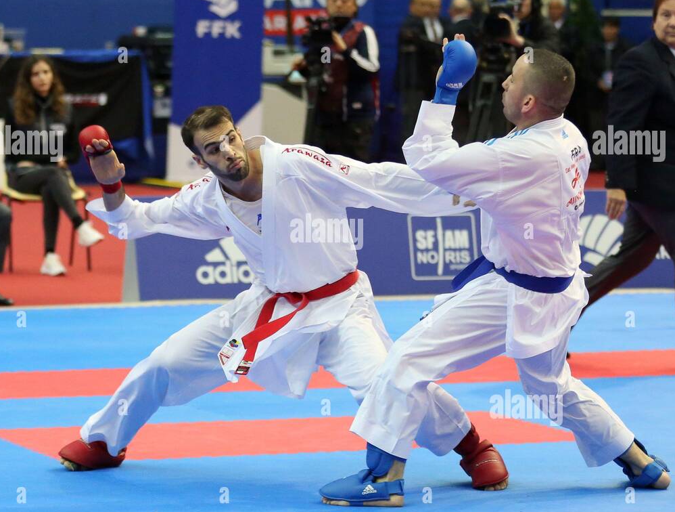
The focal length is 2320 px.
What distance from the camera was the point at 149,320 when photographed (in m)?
15.8

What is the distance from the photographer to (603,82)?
3273cm

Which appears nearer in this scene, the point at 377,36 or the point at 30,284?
the point at 30,284

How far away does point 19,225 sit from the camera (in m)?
24.1

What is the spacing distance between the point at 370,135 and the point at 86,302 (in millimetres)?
4632

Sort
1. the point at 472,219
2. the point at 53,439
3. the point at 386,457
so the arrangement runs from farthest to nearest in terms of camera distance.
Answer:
the point at 472,219 → the point at 53,439 → the point at 386,457

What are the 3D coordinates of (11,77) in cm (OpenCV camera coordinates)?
(-388, -212, 2769)

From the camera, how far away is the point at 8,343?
14.3 metres

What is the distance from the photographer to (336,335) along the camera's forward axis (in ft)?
29.2

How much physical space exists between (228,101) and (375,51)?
4.04 meters

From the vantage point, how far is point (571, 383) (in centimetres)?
864

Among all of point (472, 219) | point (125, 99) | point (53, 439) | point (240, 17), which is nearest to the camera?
point (53, 439)

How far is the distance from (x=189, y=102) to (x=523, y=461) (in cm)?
1548

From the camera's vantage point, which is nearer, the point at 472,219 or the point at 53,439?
the point at 53,439

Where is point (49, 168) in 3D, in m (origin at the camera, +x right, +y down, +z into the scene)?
(-2.40, -0.73, 19.29)

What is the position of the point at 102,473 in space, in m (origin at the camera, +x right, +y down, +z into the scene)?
(-0.94, 0.86, 9.24)

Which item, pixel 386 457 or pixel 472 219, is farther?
pixel 472 219

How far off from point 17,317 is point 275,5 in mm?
16613

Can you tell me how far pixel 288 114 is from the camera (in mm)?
30103

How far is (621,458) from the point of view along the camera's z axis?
8711 mm

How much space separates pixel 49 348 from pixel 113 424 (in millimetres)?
5064

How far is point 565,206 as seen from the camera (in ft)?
27.5

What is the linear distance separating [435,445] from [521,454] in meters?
1.18
